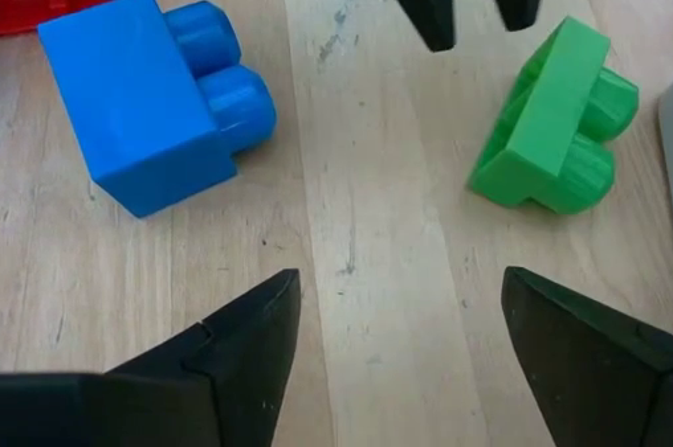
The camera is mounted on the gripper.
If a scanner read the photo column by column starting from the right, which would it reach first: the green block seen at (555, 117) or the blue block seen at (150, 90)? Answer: the green block
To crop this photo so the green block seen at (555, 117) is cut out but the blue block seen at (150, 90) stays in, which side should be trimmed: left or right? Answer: right
